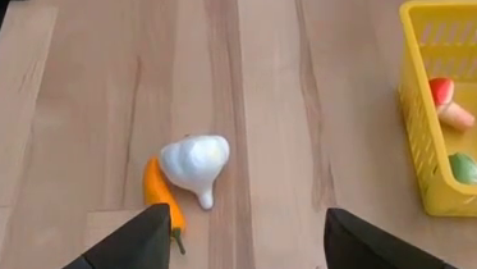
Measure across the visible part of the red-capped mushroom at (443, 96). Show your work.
Real size ~ 3.4 cm
Opposite edges: (432, 78), (464, 129)
Size in pixels = sqrt((464 - 432)**2 + (129 - 78)**2) = 60 px
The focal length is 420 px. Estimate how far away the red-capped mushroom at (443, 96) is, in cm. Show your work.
Depth = focal length * real size / size in pixels = 420 * 3.4 / 60 = 23.8 cm
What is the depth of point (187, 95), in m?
0.27
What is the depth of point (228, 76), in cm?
27.9
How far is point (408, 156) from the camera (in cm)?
23.9
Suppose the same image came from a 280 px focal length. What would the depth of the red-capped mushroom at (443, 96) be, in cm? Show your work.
Depth = focal length * real size / size in pixels = 280 * 3.4 / 60 = 15.9 cm
